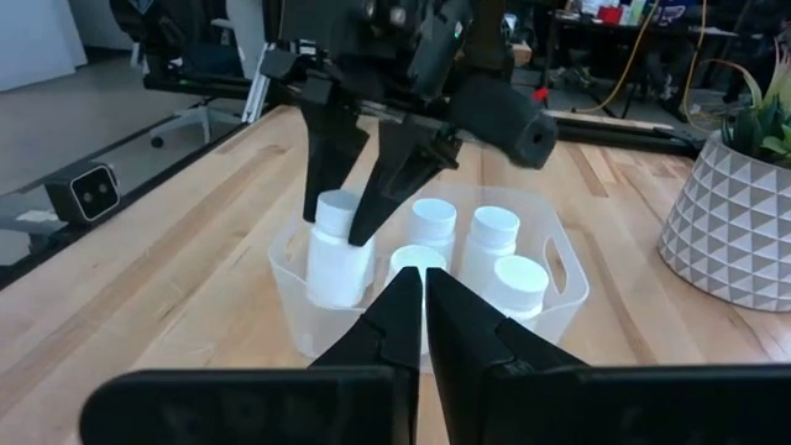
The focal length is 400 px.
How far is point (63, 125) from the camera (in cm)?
268.5
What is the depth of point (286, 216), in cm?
43.0
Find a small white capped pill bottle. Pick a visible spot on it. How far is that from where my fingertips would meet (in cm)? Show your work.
Where the fingertips would meet: at (432, 288), depth ~ 10.9 cm
Small white capped pill bottle: at (331, 254), depth ~ 24.2 cm
Forward = object depth - fingertip depth = 24.2 - 10.9 = 13.3 cm
Right of the fingertips ~ -4.7 cm
Down from the fingertips ~ 0.2 cm
Total distance = sqrt(forward**2 + right**2 + down**2) = sqrt(13.3**2 + (-4.7)**2 + 0.2**2) = 14.1 cm
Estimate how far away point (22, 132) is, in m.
2.55
